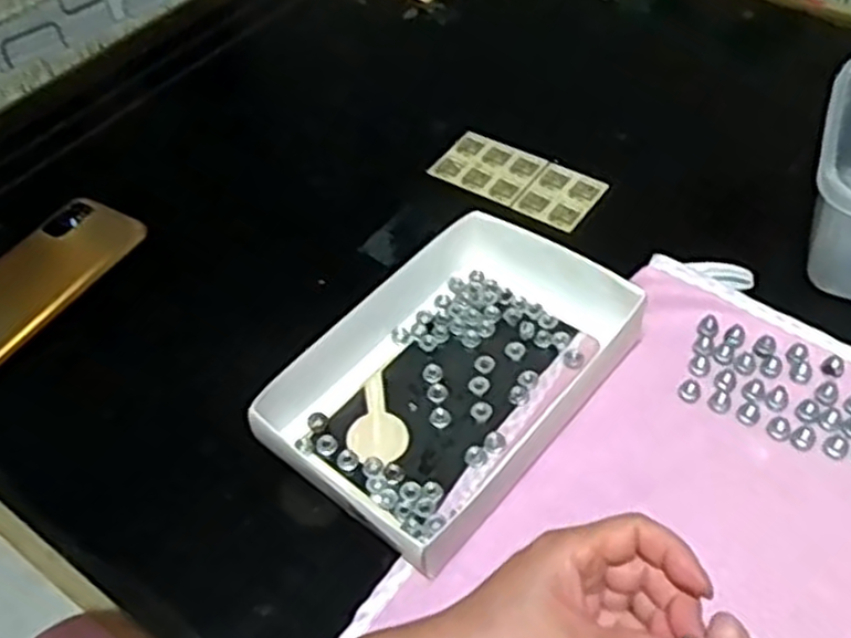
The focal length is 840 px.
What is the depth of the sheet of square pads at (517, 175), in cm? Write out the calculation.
Edge pixels: (445, 151), (590, 210)
Real size: about 12.1 cm
Apparent size = sqrt((590 - 445)^2 + (210 - 151)^2) = 157 px
Depth = focal length * real size / apparent size = 840 * 12.1 / 157 = 64.7 cm
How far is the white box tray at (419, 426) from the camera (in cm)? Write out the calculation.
Edge pixels: (556, 243), (333, 501)
Real size: about 20.7 cm
Apparent size = sqrt((556 - 333)^2 + (501 - 243)^2) = 341 px
Depth = focal length * real size / apparent size = 840 * 20.7 / 341 = 51.0 cm
